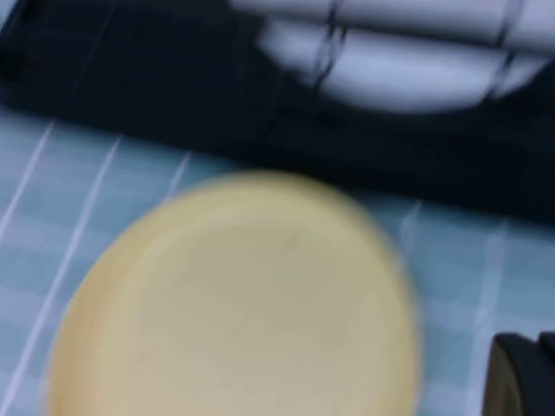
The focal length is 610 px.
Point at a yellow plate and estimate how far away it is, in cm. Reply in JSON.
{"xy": [247, 316], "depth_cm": 33.2}
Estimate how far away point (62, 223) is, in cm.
36.6
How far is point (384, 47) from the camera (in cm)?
35.0
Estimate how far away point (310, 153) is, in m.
0.36
